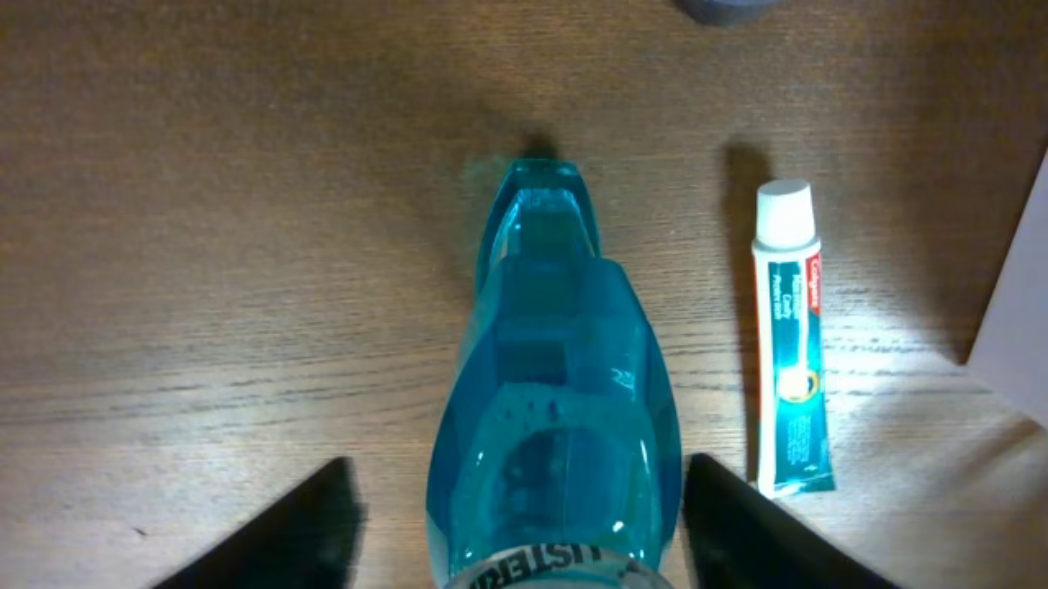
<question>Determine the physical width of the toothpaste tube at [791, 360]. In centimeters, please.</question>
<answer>2.1 centimeters</answer>
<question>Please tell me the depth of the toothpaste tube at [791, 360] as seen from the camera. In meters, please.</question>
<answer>0.195 meters</answer>
